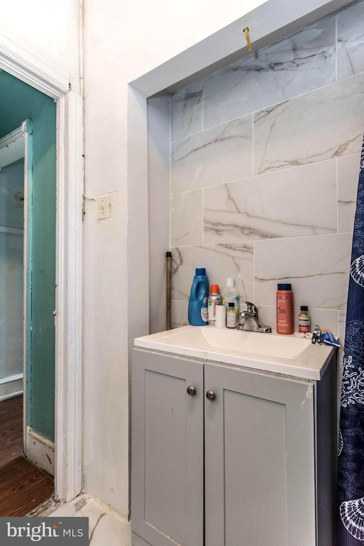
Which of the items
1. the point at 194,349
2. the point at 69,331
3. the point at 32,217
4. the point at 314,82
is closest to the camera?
the point at 194,349

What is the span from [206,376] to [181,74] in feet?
3.76

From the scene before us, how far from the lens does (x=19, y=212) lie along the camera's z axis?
254cm

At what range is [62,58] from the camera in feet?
4.09

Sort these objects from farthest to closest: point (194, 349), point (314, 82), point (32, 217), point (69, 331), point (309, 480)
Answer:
point (32, 217) > point (69, 331) > point (314, 82) > point (194, 349) > point (309, 480)

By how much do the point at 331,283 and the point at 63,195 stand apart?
46.3 inches

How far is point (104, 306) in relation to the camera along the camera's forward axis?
48.9 inches

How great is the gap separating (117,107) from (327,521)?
1637 millimetres

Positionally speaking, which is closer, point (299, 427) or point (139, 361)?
point (299, 427)

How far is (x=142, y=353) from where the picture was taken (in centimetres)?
102

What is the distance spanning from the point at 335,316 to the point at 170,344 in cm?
60

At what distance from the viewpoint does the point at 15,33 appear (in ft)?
3.51

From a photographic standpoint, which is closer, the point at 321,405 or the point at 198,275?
the point at 321,405

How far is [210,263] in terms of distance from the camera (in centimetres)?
136

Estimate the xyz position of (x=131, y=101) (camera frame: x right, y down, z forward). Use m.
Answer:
(-0.21, -0.73, 1.20)

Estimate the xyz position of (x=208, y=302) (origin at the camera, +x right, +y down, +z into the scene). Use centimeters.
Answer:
(12, 14, 131)

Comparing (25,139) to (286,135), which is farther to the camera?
(25,139)

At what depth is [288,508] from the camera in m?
0.72

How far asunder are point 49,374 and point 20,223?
159 centimetres

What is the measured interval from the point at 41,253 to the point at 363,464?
1650mm

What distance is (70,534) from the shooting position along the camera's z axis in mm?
1106

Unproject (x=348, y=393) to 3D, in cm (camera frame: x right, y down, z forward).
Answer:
(49, 35, 84)

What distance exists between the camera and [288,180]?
1.13 meters
